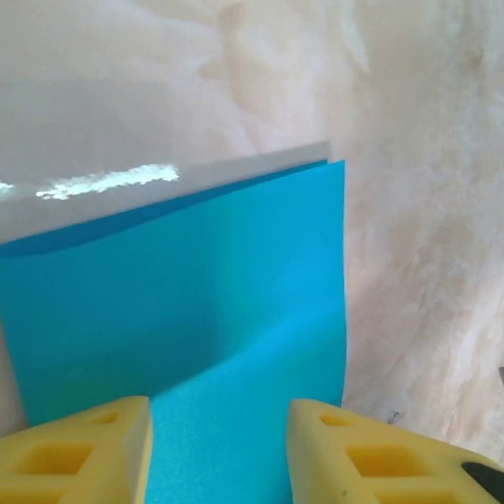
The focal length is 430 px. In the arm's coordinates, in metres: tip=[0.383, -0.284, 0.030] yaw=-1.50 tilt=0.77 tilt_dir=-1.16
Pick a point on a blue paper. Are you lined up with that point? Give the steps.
Blue paper: pixel (200, 302)
Where the gripper would land, going straight down: (186, 396)
Error right in the picture ~ 0.004 m
Error up in the picture ~ 0.023 m
Picture right, in the arm's axes = (cos(yaw), sin(yaw)) = (cos(-1.50), sin(-1.50)) = (0.071, -0.997)
Picture up, in the arm's axes = (-sin(yaw), cos(yaw)) = (0.997, 0.071)
Move = error right * picture right + error up * picture up = 0.004 * (0.071, -0.997) + 0.023 * (0.997, 0.071) = (0.023, -0.002) m
Goal = tip + move = (0.383, -0.284) + (0.023, -0.002) = (0.406, -0.286) m
Distance to move = sqrt(0.023**2 + (-0.002)**2) = 0.023 m
Lined up (within 0.02 m)? 0.023 >= 0.02, so no
